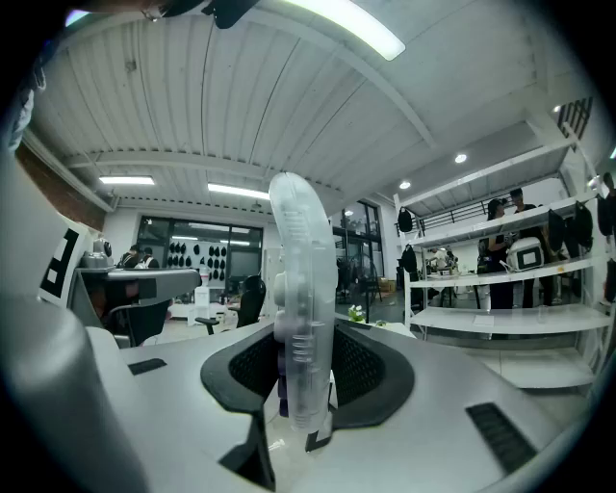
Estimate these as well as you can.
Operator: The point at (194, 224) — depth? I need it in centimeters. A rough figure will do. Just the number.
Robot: 333
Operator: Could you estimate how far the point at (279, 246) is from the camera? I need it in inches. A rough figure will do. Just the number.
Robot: 162
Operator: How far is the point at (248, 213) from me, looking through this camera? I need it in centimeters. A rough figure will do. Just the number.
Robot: 380
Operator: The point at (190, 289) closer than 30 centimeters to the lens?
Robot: yes
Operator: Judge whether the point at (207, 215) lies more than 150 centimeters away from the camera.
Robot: yes
